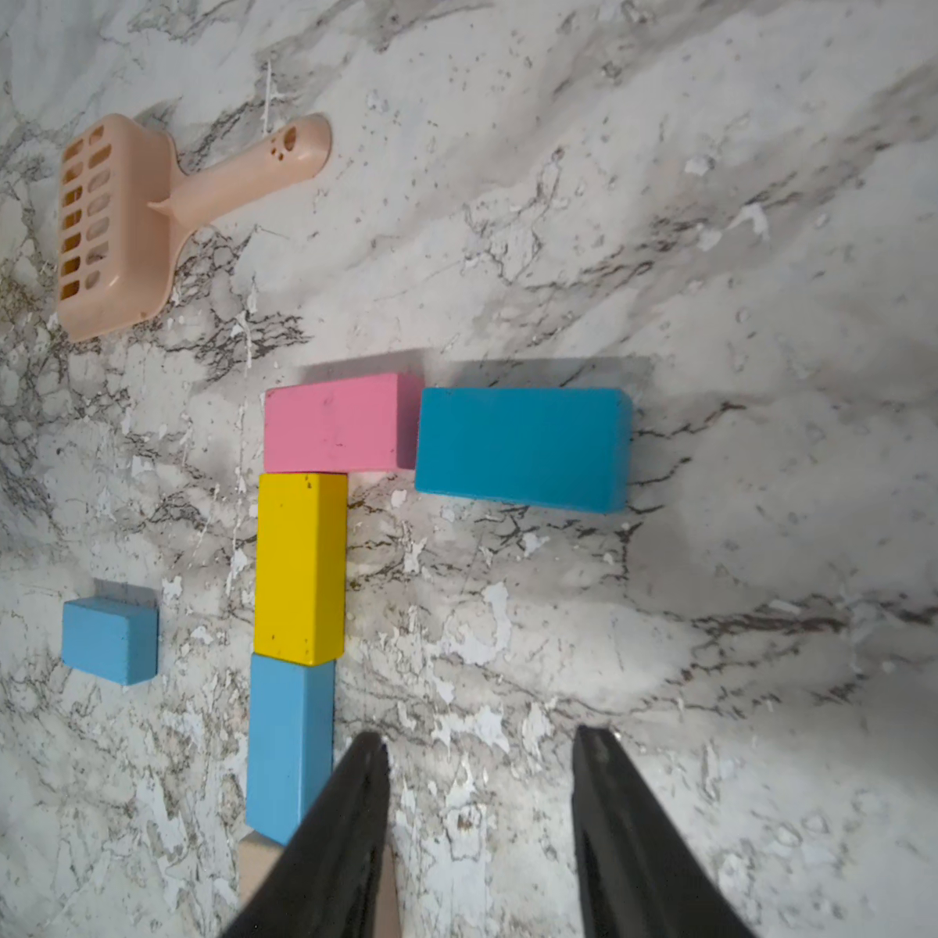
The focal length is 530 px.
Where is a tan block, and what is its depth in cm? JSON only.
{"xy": [258, 851], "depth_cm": 18.4}
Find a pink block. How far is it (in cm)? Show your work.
Location: (336, 424)
Endpoints: (343, 380), (343, 472)
Size in the image = 472 - 380 = 92 px
Actual size ≈ 2.8 cm
Distance from the camera = focal length · actual size / size in the image = 530 · 2.8 / 92 = 16.1 cm
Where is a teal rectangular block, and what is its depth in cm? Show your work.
Location: (508, 444)
Endpoints: (419, 436), (628, 452)
Size in the image = √((628 - 419)² + (452 - 436)²) = 210 px
Actual size ≈ 5.9 cm
Distance from the camera = focal length · actual size / size in the image = 530 · 5.9 / 210 = 14.9 cm
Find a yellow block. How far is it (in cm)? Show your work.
Location: (300, 506)
Endpoints: (256, 568), (344, 570)
Size in the image = √((344 - 256)² + (570 - 568)²) = 88 px
Actual size ≈ 3.2 cm
Distance from the camera = focal length · actual size / size in the image = 530 · 3.2 / 88 = 19.3 cm
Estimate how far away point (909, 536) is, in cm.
11.3
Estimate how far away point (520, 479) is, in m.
0.139
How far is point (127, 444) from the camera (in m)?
0.262
